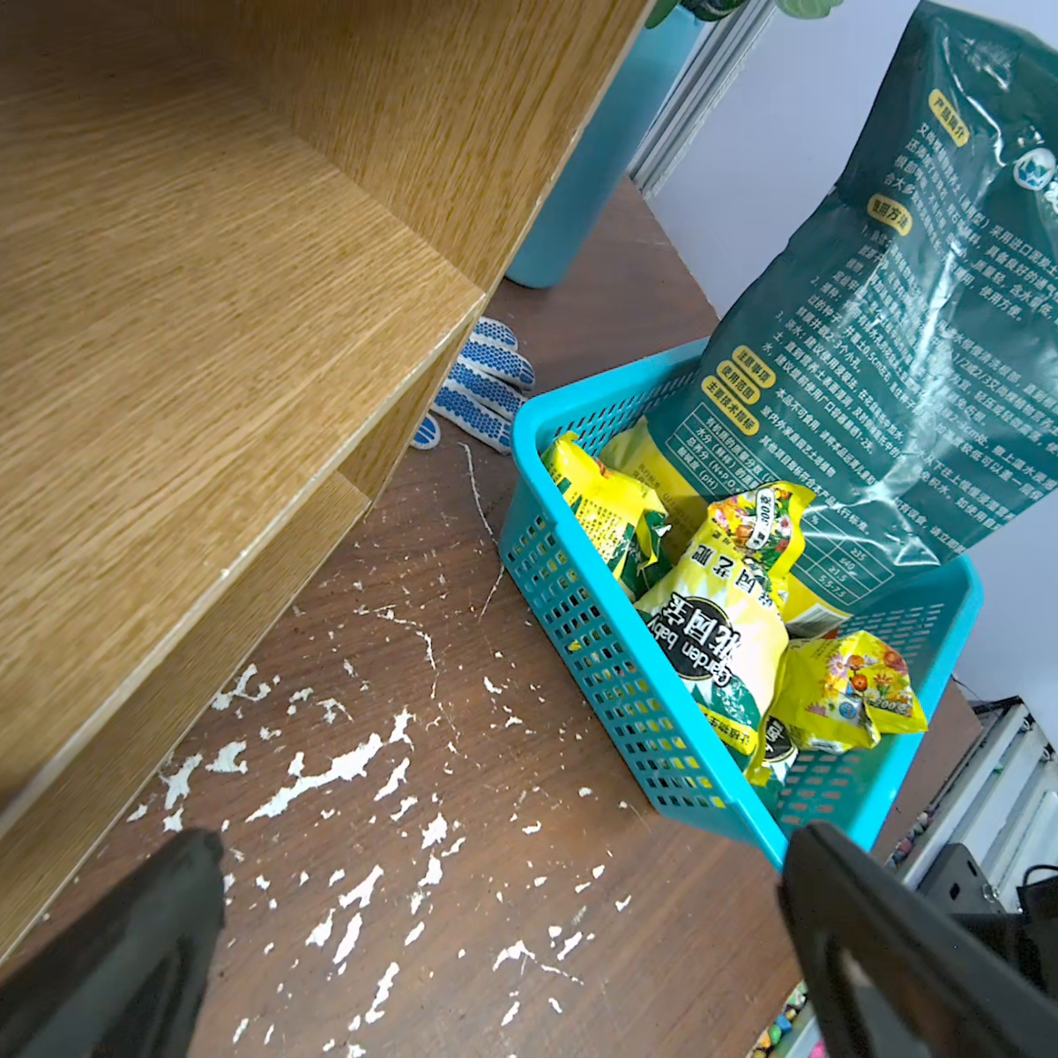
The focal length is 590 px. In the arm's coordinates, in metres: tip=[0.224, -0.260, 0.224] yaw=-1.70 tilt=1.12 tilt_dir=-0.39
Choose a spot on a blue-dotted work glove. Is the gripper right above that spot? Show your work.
Blue-dotted work glove: at (489, 383)
Where the gripper would land: (261, 912)
Gap right in the picture ≈ 0.099 m
Gap up in the picture ≈ 0.323 m
Picture right, in the arm's axes = (cos(yaw), sin(yaw)) = (cos(-1.70), sin(-1.70)) = (-0.129, -0.992)
Picture up, in the arm's axes = (-sin(yaw), cos(yaw)) = (0.992, -0.129)
Move = gap right × picture right + gap up × picture up = 0.099 × (-0.129, -0.992) + 0.323 × (0.992, -0.129) = (0.308, -0.140) m
New position = tip + move = (0.224, -0.260) + (0.308, -0.140) = (0.532, -0.400) m
Length of the move = √(0.308² + (-0.140)²) = 0.338 m
Lined up (within 0.02 m)? 0.338 ≥ 0.02, so no
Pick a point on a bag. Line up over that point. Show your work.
Bag: at (959, 324)
Where the gripper would land: (261, 912)
Gap right in the picture ≈ 0.262 m
Gap up in the picture ≈ 0.239 m
Picture right, in the arm's axes = (cos(yaw), sin(yaw)) = (cos(-1.70), sin(-1.70)) = (-0.129, -0.992)
Picture up, in the arm's axes = (-sin(yaw), cos(yaw)) = (0.992, -0.129)
Move = gap right × picture right + gap up × picture up = 0.262 × (-0.129, -0.992) + 0.239 × (0.992, -0.129) = (0.203, -0.291) m
New position = tip + move = (0.224, -0.260) + (0.203, -0.291) = (0.427, -0.551) m
Length of the move = √(0.203² + (-0.291)²) = 0.355 m
Lined up already (within 0.02 m)? 0.355 ≥ 0.02, so no
